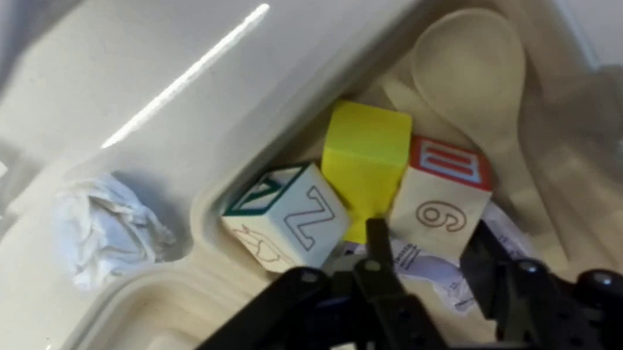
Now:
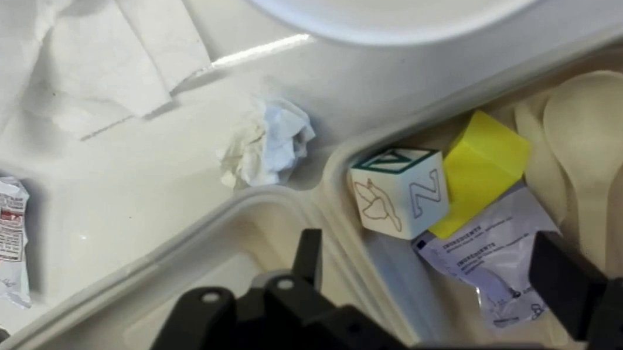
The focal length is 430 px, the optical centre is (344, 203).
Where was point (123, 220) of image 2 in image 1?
[42, 343]
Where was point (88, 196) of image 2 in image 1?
out of view
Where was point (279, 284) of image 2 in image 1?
on the gripper
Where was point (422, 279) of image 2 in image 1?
hidden
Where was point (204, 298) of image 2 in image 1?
on the gripper
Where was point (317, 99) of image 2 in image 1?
[149, 152]
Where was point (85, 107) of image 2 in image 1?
out of view
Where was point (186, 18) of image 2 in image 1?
out of view
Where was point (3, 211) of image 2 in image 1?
out of view
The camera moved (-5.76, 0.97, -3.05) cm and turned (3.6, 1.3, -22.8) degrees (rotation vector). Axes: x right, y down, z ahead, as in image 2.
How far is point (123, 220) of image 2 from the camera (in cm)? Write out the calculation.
Match in image 1: (42, 343)
Lens distortion: small
Without the rotation = (42, 343) rotated by (-3.6, -1.3, 22.8) degrees = (-14, 240)
Disparity in x = -14 - 123 = -137 px
Pixels from centre = -14 - 344 = -358 px
Depth = (focal length * move right - pixels from centre * move ahead) / disparity = (430 * (-5.76) - (-358) * (-3.05)) / (-137) = (-2476.8 - 1091.9) / (-137) = -3568.7 / (-137) = 26.0 cm
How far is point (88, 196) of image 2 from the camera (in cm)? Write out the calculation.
Match in image 1: out of view, so can't triangulate
Estimated depth ≈ 25.5 cm
